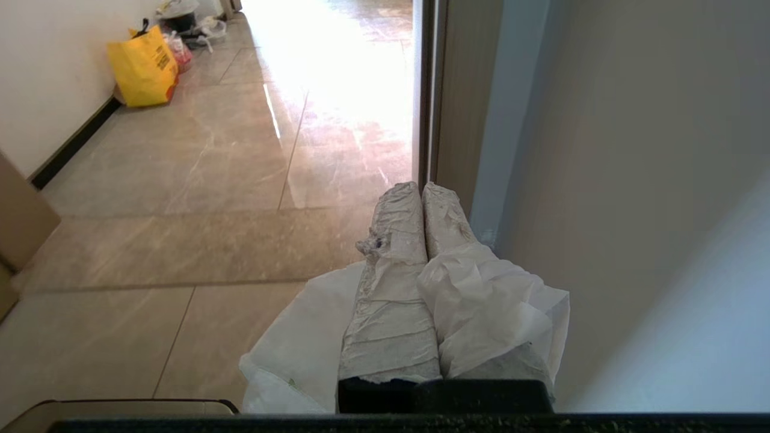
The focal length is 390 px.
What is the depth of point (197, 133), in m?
1.408
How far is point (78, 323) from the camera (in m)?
0.861
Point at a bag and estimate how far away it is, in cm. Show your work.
Location: (145, 70)
Edges: (115, 76), (173, 58)
Span in pixels = √((173 - 115)² + (76 - 58)²) = 61 px
Real span ≈ 23.5 cm
Distance from the camera = focal length × real span / span in pixels = 390 × 23.5 / 61 = 150.2 cm
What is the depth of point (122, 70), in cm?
144.5
